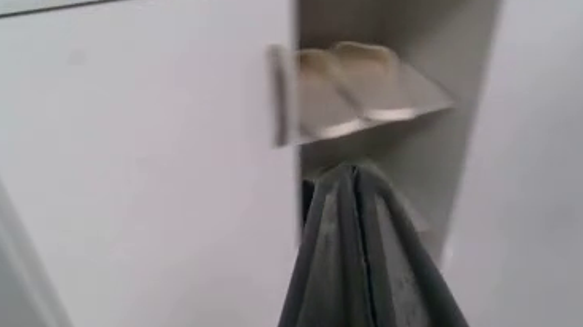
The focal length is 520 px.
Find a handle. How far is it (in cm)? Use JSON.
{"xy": [278, 54], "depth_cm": 43.6}
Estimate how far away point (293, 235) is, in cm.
56.7
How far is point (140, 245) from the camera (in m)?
0.496
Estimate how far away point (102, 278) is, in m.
0.503
